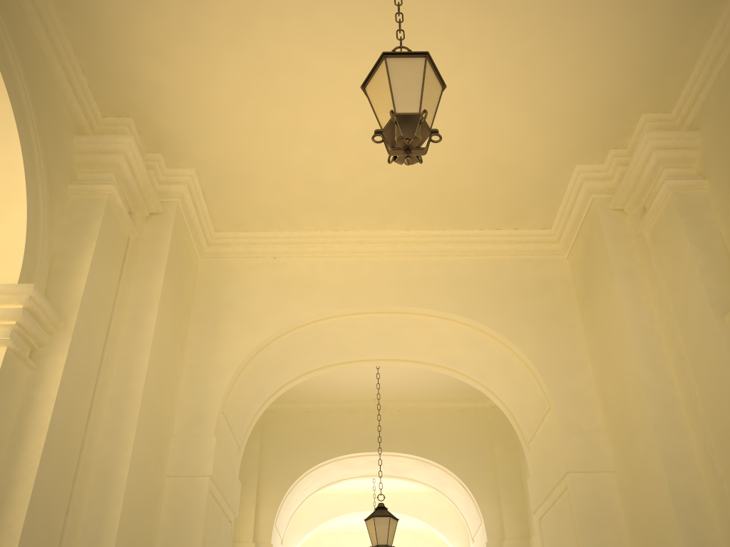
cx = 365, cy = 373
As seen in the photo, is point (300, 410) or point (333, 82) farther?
point (300, 410)

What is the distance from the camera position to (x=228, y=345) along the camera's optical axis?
6.98m

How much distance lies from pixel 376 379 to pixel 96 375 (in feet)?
19.6

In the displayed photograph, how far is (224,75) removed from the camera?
570cm

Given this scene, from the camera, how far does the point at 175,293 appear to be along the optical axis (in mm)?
6573

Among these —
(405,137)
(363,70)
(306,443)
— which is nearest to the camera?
(405,137)

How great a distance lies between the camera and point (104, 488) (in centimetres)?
514

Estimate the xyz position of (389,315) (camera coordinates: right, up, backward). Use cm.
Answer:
(29, 68, -742)

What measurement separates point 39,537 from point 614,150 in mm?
6351

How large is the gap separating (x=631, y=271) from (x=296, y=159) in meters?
3.61

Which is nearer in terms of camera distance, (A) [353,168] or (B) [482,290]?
(A) [353,168]

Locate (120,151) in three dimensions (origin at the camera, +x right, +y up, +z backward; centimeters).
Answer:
(-227, 206, -580)

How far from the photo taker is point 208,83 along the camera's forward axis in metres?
5.78

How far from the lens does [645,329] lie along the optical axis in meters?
5.89

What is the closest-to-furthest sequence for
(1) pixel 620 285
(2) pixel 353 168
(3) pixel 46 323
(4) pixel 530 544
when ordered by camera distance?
(3) pixel 46 323 < (1) pixel 620 285 < (2) pixel 353 168 < (4) pixel 530 544

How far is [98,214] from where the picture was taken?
558 centimetres

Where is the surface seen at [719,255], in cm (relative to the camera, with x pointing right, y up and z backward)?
(304, 101, -535)

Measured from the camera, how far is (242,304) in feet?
23.8

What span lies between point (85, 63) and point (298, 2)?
202 centimetres

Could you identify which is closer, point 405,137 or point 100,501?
point 405,137

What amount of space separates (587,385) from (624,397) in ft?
2.48

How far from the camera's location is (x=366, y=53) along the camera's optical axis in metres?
5.54

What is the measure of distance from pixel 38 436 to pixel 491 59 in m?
4.91
